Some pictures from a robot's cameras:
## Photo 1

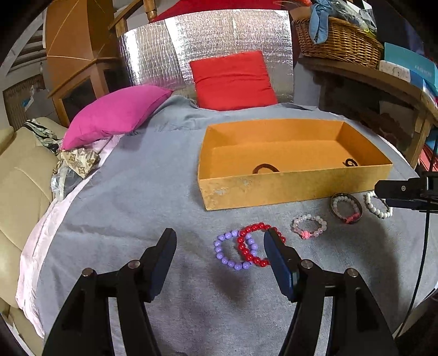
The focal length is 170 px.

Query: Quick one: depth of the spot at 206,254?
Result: Around 20.7 cm.
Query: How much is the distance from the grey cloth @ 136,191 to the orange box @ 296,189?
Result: Around 30.3 cm.
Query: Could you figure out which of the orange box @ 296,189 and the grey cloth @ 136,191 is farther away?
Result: The grey cloth.
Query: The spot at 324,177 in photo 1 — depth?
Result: Around 20.7 cm.
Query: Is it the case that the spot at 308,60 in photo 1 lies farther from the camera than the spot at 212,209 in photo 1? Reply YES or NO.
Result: YES.
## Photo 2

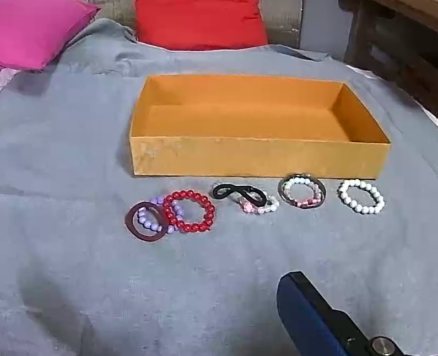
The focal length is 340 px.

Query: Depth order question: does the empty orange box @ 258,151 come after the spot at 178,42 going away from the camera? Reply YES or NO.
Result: NO.
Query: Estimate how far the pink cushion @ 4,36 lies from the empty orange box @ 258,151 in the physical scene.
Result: Around 54.2 cm.
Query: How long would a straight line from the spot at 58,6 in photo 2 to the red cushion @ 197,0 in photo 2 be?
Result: Around 43.7 cm.
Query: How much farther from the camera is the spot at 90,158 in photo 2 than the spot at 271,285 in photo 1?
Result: 31.4 cm.
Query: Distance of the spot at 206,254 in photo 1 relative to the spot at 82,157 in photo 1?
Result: Around 59.0 cm.
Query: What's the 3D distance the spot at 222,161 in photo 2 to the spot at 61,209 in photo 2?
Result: Around 21.5 cm.
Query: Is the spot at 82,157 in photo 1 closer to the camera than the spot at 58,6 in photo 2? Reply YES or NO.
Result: YES.
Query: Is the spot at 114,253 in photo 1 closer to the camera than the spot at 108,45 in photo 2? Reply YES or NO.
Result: YES.
